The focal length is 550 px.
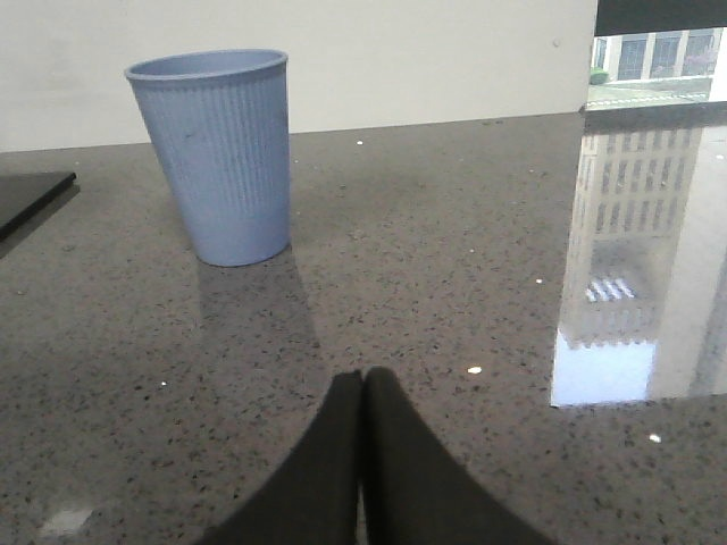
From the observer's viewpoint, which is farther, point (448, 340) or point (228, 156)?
point (228, 156)

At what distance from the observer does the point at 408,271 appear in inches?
11.81

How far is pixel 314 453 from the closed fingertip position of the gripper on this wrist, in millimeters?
37

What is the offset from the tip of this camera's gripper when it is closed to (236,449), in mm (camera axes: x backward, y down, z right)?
(-80, 34, -47)

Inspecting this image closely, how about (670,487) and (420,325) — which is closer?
(670,487)

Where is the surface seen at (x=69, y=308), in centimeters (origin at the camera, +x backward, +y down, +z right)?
(-28.9, 2.4, -15.3)

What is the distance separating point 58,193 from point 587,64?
486 millimetres

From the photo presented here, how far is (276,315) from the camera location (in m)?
0.270

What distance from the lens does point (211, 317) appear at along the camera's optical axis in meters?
0.272

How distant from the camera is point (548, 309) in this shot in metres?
0.261

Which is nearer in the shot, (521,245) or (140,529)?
(140,529)

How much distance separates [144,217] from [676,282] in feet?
1.094

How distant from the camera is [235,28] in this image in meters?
0.527

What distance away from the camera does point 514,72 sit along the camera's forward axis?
0.542m

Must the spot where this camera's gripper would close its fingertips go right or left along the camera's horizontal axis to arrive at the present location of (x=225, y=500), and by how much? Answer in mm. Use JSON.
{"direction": "left", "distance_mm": 46}

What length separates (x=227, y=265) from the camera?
0.316m

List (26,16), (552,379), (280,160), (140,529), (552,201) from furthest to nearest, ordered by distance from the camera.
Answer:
1. (26,16)
2. (552,201)
3. (280,160)
4. (552,379)
5. (140,529)

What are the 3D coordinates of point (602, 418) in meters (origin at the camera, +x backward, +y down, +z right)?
(-0.199, 0.056, 0.084)

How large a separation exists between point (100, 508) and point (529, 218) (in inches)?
10.85

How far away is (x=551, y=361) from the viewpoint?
228 mm

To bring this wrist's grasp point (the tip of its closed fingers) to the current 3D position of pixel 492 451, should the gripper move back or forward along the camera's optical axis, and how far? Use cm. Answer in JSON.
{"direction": "forward", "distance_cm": 7.2}

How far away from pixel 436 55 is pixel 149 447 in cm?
45.0

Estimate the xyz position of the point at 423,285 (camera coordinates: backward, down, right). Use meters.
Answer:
(-0.286, 0.013, 0.029)

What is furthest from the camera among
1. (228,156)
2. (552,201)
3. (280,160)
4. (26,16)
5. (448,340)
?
(26,16)

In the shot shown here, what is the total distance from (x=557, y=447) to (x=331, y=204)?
24.5 cm

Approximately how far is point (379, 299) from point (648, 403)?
125 millimetres

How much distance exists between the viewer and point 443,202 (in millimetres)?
382
